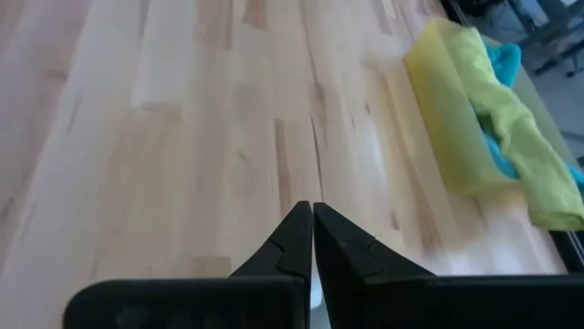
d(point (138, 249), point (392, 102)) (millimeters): 344
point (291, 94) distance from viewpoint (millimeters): 330
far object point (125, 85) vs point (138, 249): point (125, 85)
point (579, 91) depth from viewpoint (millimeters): 3019
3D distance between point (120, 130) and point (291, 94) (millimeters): 173
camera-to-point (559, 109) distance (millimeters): 2658
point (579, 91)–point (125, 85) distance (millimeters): 4215
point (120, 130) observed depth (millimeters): 234
